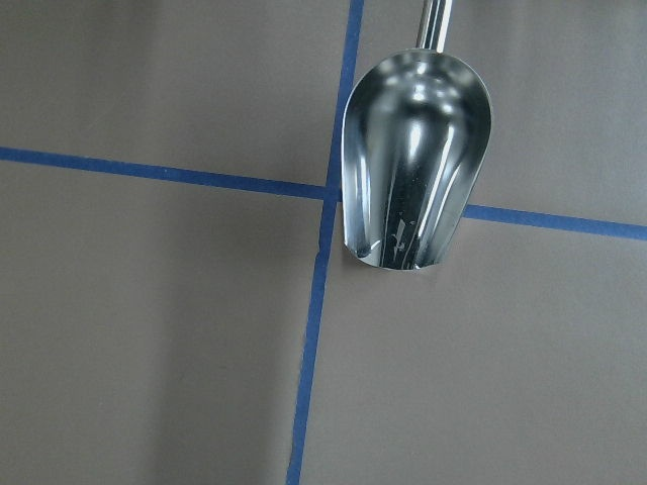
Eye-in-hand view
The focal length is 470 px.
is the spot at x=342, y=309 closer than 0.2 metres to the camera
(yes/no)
No

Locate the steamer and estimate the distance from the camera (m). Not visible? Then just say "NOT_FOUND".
NOT_FOUND

